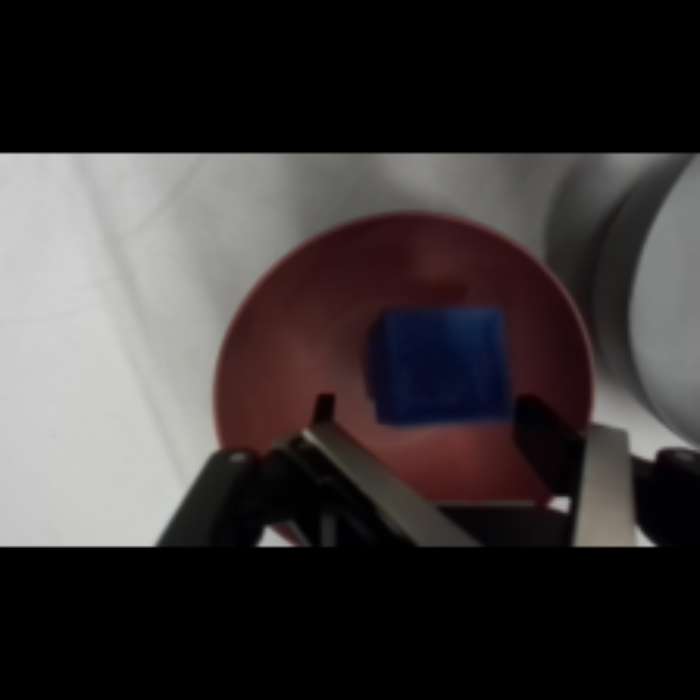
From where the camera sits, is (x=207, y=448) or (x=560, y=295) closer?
(x=560, y=295)

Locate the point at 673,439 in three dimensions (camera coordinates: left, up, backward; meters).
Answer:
(-0.205, -0.054, -0.241)

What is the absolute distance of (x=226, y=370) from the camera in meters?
0.170

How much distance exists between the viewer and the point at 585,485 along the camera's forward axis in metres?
0.087

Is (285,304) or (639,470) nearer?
(639,470)

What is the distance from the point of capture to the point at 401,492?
0.276 feet

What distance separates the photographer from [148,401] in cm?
23.0

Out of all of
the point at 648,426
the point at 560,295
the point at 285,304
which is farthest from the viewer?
the point at 648,426

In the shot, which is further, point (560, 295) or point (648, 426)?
point (648, 426)

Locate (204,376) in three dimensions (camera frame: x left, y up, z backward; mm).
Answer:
(88, -13, -227)

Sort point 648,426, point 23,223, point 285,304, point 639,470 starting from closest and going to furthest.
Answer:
point 639,470
point 285,304
point 23,223
point 648,426

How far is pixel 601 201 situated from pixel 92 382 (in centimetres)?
31.2

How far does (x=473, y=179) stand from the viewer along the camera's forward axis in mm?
206

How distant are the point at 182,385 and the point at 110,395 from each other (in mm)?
44

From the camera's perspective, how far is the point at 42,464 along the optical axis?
0.780 feet

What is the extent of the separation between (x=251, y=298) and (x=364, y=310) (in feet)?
0.248

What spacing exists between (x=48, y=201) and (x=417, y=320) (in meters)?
0.209

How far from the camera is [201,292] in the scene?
8.53 inches

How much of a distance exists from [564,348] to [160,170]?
0.225 metres

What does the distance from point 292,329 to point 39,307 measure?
149mm

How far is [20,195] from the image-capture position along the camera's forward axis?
0.204 meters

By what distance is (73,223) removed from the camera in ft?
0.681

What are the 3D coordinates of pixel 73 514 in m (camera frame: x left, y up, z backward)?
(0.181, -0.104, -0.246)
